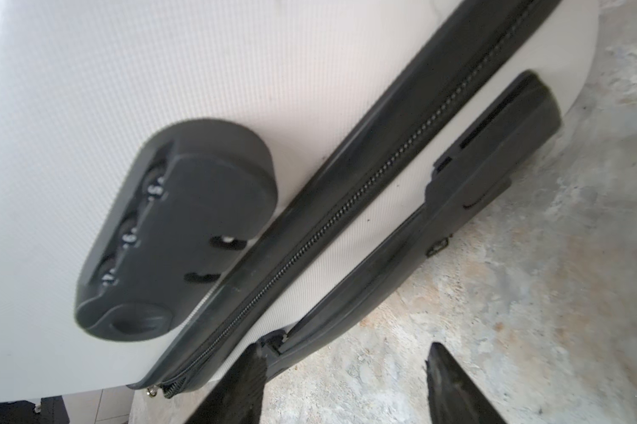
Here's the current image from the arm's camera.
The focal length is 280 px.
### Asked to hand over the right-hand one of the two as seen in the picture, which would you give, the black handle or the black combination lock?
The black handle.

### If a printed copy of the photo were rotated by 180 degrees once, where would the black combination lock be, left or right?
Right.

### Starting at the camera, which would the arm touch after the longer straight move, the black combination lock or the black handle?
The black handle.

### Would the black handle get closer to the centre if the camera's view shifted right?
Yes.

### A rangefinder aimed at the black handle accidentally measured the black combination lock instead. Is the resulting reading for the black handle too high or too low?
Too low.

